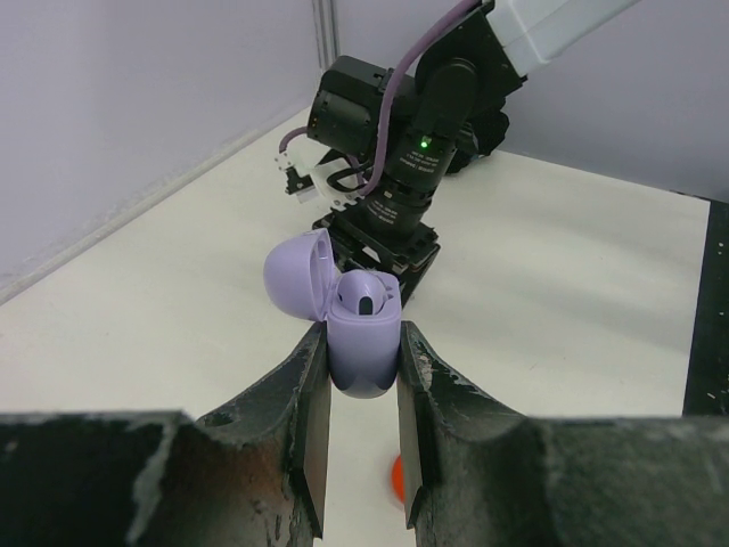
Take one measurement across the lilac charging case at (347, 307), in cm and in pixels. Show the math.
True size ≈ 4.6 cm
Edges: (295, 237), (396, 372)
Apparent size = √((396 − 295)² + (372 − 237)²) = 169 px
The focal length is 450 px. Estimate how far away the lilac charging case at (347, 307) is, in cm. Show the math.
Distance = focal length × true size ÷ apparent size = 450 × 4.6 ÷ 169 = 12.2 cm
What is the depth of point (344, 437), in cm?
39.3
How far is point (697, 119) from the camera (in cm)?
62.3
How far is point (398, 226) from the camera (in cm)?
39.8
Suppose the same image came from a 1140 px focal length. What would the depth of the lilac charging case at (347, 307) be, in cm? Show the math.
Distance = focal length × true size ÷ apparent size = 1140 × 4.6 ÷ 169 = 31.0 cm
